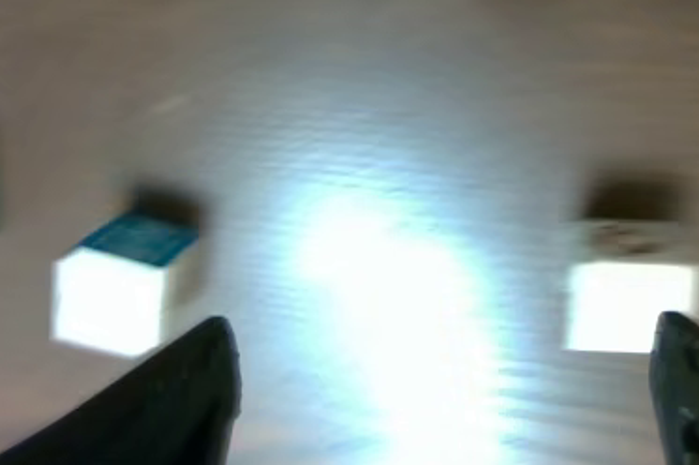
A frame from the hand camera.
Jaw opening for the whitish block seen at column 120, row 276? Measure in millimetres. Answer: 38
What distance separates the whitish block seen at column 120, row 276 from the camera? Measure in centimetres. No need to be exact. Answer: 19
